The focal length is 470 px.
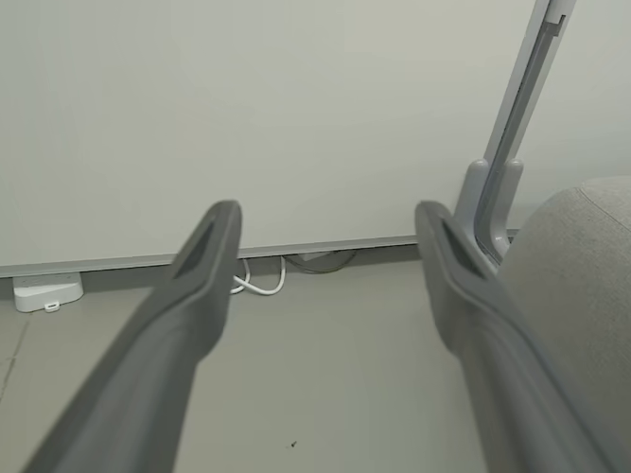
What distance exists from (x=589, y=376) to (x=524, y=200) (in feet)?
1.568

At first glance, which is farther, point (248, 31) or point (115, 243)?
point (115, 243)

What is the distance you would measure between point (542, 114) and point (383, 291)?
0.424 meters

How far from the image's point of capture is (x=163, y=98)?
1.935 feet

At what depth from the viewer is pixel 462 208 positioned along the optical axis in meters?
0.854

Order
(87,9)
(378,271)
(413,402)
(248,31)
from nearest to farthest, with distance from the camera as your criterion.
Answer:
(87,9)
(248,31)
(413,402)
(378,271)

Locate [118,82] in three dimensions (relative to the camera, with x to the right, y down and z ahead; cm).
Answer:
(-24.3, -19.0, 56.5)

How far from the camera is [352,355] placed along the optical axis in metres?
0.721

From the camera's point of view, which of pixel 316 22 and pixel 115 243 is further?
pixel 115 243

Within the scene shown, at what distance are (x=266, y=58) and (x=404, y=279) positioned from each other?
1.588 feet

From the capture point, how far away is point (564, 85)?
745 millimetres

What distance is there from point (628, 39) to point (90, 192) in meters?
0.888

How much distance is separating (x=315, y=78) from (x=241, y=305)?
38.1cm

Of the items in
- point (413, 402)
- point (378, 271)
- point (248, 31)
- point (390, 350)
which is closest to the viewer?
point (248, 31)

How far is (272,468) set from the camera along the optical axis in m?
0.571

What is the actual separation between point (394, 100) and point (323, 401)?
0.442 metres

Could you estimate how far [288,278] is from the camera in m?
0.843

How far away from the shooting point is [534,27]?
666 millimetres

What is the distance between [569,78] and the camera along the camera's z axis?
738 millimetres

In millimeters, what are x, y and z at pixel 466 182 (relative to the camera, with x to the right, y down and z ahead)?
(275, -98, 818)

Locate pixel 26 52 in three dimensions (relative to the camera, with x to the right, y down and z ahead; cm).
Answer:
(-33.0, -21.0, 51.9)

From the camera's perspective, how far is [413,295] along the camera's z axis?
84.2 cm

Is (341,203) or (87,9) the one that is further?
(341,203)
